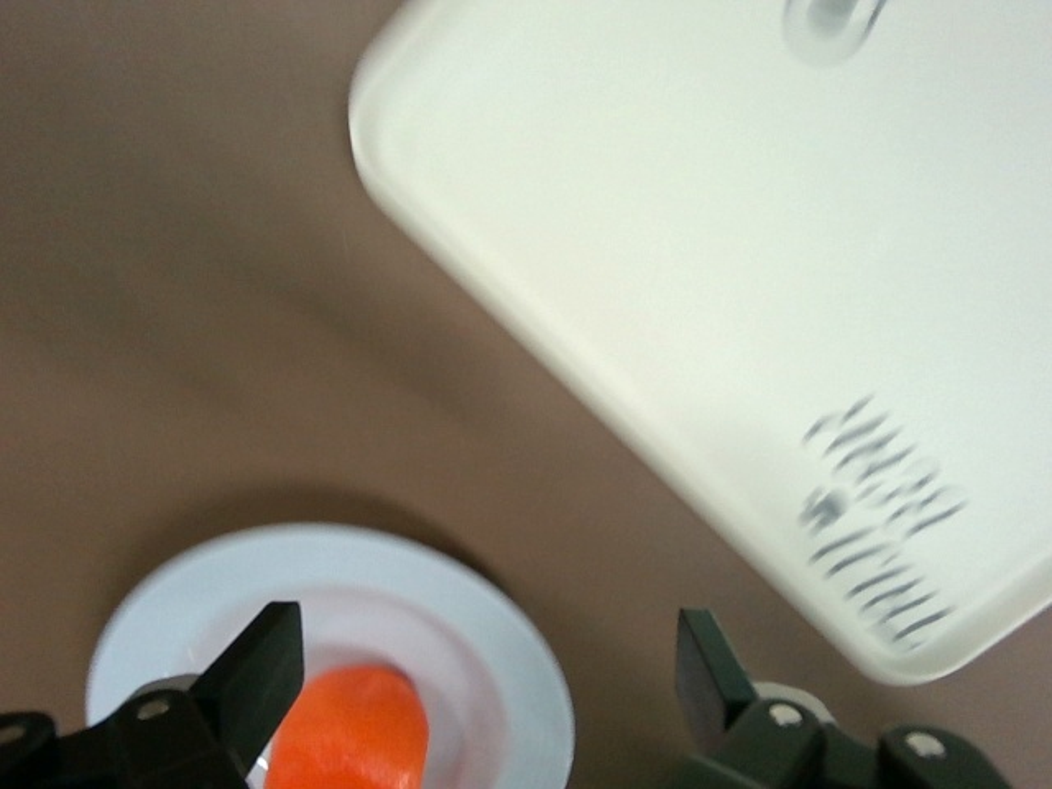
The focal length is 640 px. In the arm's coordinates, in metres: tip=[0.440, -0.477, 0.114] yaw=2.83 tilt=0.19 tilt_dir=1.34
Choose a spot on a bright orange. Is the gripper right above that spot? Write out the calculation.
Bright orange: at (352, 732)
Going straight down, the gripper lands at: (502, 478)
Error right in the image: about -0.065 m
Error up in the image: about -0.100 m
Image right, in the arm's axes = (cos(yaw), sin(yaw)) = (cos(2.83), sin(2.83)) = (-0.952, 0.307)
Image up, in the arm's axes = (-sin(yaw), cos(yaw)) = (-0.307, -0.952)
Move = error right * image right + error up * image up = -0.065 * (-0.952, 0.307) + (-0.100) * (-0.307, -0.952) = (0.093, 0.075) m
Target = tip + move = (0.440, -0.477) + (0.093, 0.075) = (0.533, -0.402) m
Distance to move = sqrt(0.093^2 + 0.075^2) = 0.119 m
Lined up (within 0.02 m)? 0.119 >= 0.02, so no
